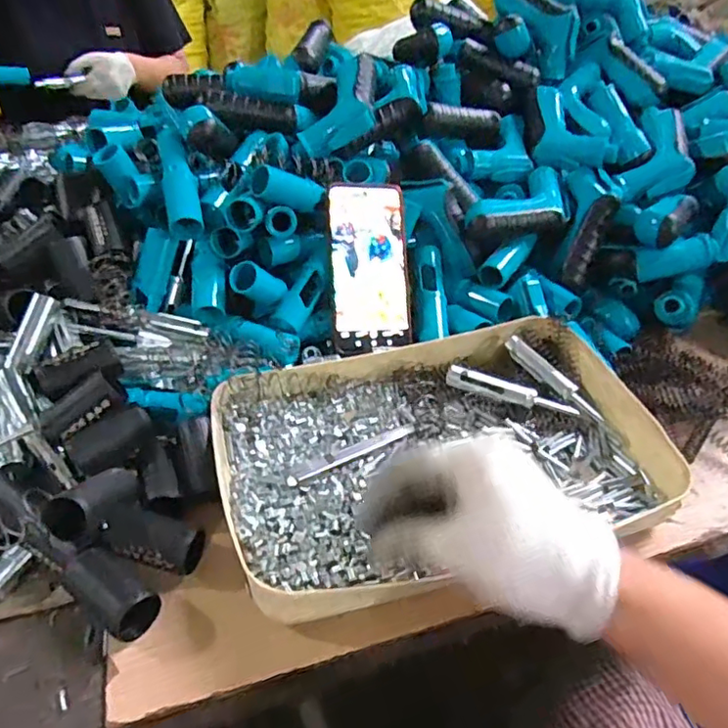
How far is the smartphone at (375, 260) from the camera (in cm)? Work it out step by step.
Edges: (365, 185), (374, 352)
True size parallel to the image plane: about 16.3 cm
Size in the image = sqrt((374 - 365)^2 + (352 - 185)^2) = 167 px
Focal length: about 590 px
Depth = focal length * true size / size in the image = 590 * 16.3 / 167 = 57.6 cm
